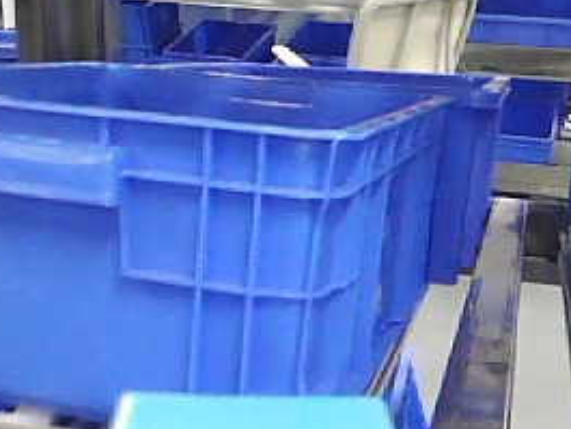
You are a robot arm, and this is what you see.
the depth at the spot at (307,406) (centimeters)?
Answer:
11 centimetres
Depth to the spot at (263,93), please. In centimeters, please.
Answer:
92 centimetres
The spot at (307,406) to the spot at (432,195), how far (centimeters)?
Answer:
79 centimetres
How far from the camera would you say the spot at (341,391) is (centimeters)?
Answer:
57 centimetres
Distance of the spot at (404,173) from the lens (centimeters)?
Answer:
66 centimetres
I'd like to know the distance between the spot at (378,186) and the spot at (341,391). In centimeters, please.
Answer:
11 centimetres
